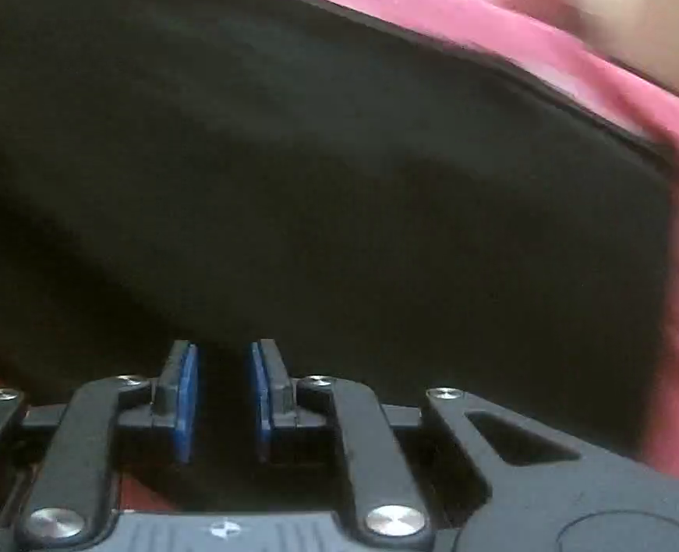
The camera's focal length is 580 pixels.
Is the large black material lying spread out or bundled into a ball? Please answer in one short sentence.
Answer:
The black material is lying spread out.
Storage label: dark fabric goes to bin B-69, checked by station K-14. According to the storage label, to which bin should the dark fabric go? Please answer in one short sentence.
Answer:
The dark fabric should go to bin B-69.
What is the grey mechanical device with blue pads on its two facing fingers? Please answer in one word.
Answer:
Gripper
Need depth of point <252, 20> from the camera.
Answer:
33.0 cm
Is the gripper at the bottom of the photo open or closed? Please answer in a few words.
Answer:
Partly open
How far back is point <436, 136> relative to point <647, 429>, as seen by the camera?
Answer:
6.6 cm
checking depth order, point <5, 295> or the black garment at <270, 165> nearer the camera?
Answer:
point <5, 295>
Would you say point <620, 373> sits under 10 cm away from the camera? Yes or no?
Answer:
no
